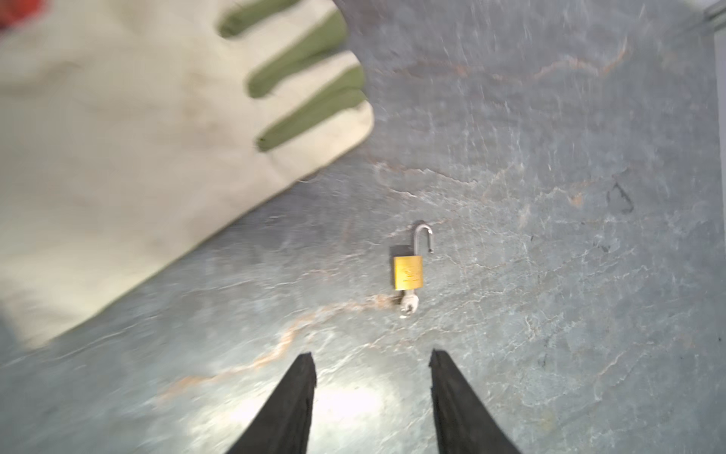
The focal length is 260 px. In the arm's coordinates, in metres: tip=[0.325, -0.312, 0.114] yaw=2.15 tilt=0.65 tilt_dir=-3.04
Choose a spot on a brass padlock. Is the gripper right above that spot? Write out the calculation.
Brass padlock: at (407, 265)
Spot straight below the gripper: (321, 311)
Error right in the image ≈ 0.065 m
Error up in the image ≈ 0.030 m
Image right, in the arm's axes = (cos(yaw), sin(yaw)) = (cos(2.15), sin(2.15)) = (-0.547, 0.837)
Image up, in the arm's axes = (-sin(yaw), cos(yaw)) = (-0.837, -0.547)
Move = error right × image right + error up × image up = 0.065 × (-0.547, 0.837) + 0.030 × (-0.837, -0.547) = (-0.061, 0.038) m
Target = tip + move = (0.325, -0.312) + (-0.061, 0.038) = (0.264, -0.274) m
Length of the move = √((-0.061)² + 0.038²) = 0.072 m
Lined up (within 0.02 m)? 0.072 ≥ 0.02, so no
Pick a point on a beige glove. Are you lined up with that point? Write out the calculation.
Beige glove: at (134, 164)
Spot straight below the gripper: (321, 311)
Error right in the image ≈ -0.114 m
Error up in the image ≈ 0.091 m
Image right, in the arm's axes = (cos(yaw), sin(yaw)) = (cos(2.15), sin(2.15)) = (-0.547, 0.837)
Image up, in the arm's axes = (-sin(yaw), cos(yaw)) = (-0.837, -0.547)
Move = error right × image right + error up × image up = -0.114 × (-0.547, 0.837) + 0.091 × (-0.837, -0.547) = (-0.014, -0.145) m
Target = tip + move = (0.325, -0.312) + (-0.014, -0.145) = (0.311, -0.457) m
Length of the move = √((-0.014)² + (-0.145)²) = 0.146 m
Lined up (within 0.02 m)? 0.146 ≥ 0.02, so no
